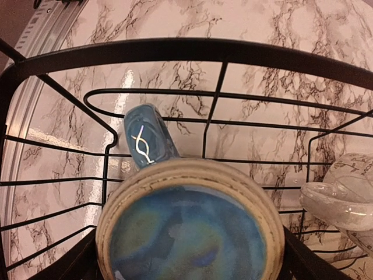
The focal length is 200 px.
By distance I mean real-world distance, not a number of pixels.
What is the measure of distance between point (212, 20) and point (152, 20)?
0.08 metres

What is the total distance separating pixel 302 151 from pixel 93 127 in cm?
25.2

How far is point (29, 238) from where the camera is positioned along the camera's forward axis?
20.4cm

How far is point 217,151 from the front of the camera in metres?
0.22

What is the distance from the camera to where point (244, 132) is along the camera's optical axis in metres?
0.22

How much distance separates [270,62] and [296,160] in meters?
0.18

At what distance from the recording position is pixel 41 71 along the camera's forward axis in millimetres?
78

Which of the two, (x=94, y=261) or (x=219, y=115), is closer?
(x=94, y=261)

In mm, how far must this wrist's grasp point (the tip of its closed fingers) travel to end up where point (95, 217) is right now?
160

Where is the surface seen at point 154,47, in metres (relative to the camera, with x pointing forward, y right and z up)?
(0.070, -0.010, 0.034)

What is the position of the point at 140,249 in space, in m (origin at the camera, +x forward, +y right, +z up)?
(0.071, -0.017, -0.045)

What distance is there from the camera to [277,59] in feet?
0.23

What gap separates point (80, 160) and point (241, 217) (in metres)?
0.21

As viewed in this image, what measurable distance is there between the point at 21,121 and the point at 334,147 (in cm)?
43.9

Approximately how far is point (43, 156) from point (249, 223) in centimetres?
25.9

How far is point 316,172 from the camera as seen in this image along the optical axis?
0.21 meters

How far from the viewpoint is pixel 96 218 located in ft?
0.68

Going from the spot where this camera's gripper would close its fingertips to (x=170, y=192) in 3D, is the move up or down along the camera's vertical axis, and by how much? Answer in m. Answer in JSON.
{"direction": "up", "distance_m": 0.031}

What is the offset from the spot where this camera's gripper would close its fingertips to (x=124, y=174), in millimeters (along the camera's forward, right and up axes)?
(121, -66, 11)

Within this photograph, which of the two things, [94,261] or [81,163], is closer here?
[94,261]

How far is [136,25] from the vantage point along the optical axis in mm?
246

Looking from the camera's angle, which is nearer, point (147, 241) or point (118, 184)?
point (147, 241)

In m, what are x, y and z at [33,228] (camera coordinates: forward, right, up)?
(0.207, -0.206, -0.124)

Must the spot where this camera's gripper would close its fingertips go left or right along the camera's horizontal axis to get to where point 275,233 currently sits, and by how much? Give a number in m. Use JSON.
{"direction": "right", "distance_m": 0.035}

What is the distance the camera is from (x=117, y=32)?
24.5cm
